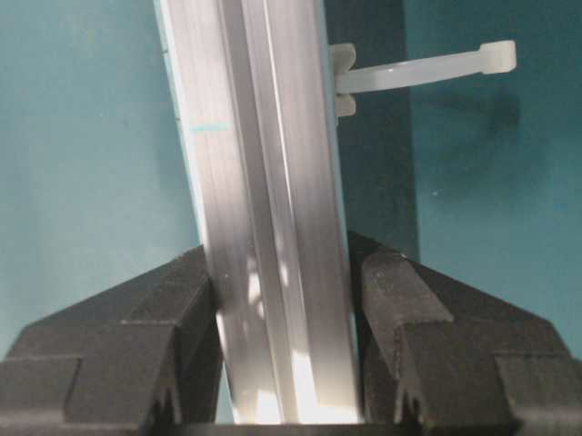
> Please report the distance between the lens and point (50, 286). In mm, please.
Depth: 190mm.
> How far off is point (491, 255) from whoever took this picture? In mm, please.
Estimated at 181mm.
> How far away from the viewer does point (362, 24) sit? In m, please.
Somewhere near 0.155m.
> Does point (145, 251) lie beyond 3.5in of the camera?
yes
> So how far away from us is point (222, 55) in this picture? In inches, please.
About 4.6in from the camera.
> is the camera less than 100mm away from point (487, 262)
no
